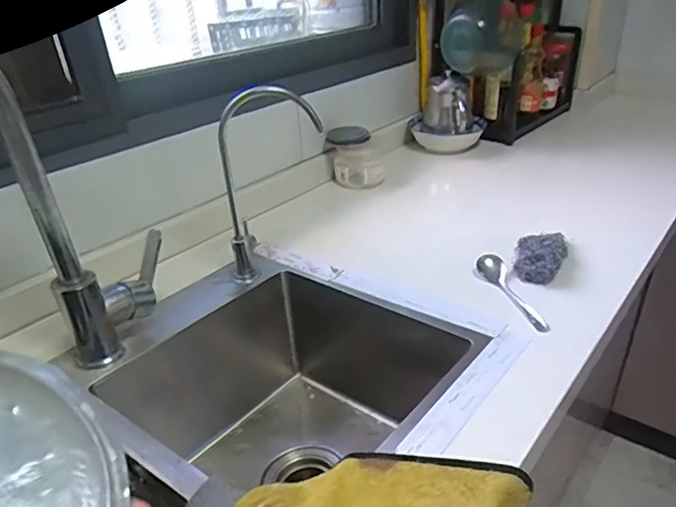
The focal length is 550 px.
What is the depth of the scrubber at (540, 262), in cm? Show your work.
Edge pixels: (514, 254), (568, 254)
Actual span ≈ 7.6 cm
Span in pixels = 568 - 514 = 54 px
Distance = focal length × actual span / span in pixels = 550 × 7.6 / 54 = 77.4 cm
